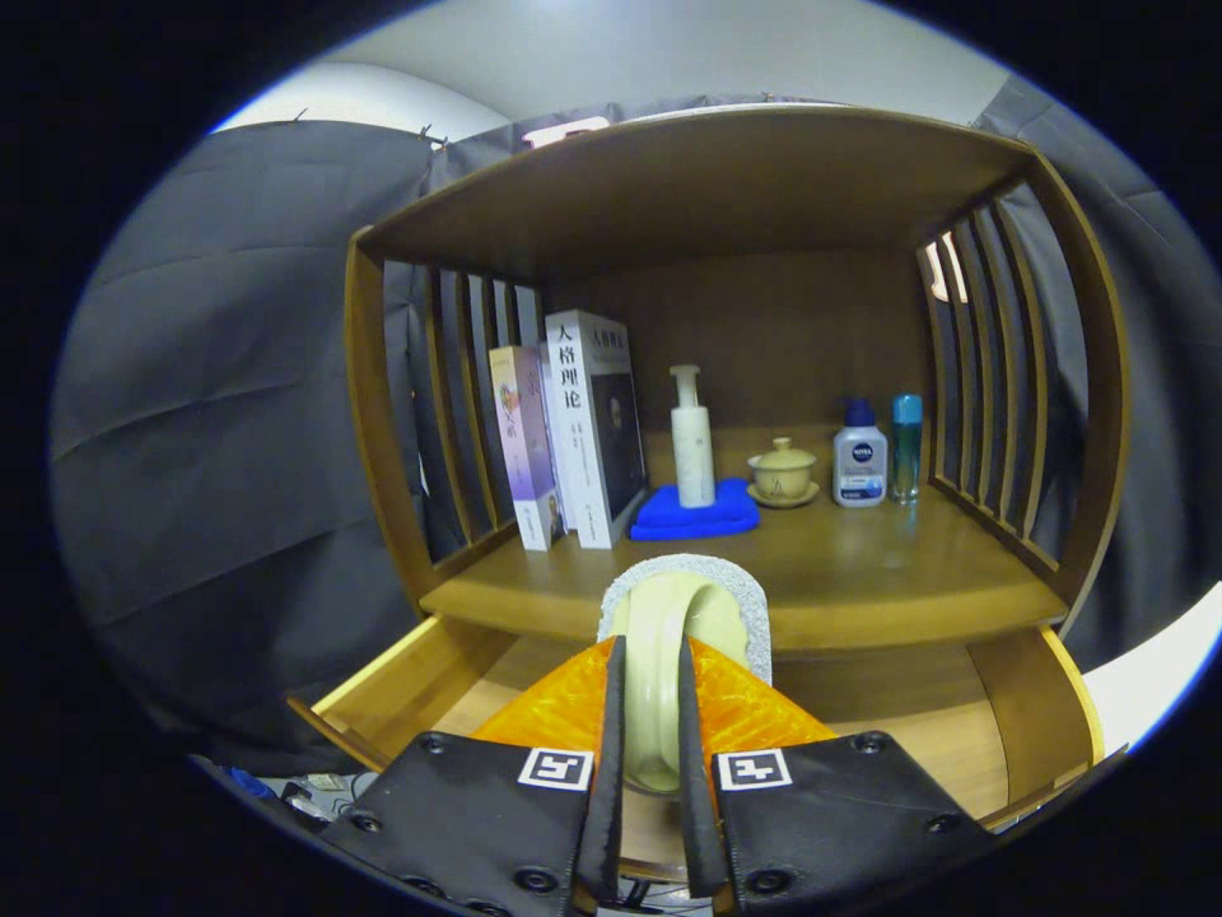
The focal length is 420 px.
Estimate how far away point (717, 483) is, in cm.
53.8
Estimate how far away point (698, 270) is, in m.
0.495
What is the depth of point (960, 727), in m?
0.200
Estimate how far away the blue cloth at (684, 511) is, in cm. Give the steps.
Real size ≈ 12.3 cm
Edge pixels: (637, 517), (755, 504)
Size in pixels = √((755 − 637)² + (517 − 504)²) = 119 px
Distance from the camera = focal length × real size ÷ size in pixels = 420 × 12.3 ÷ 119 = 43.4 cm
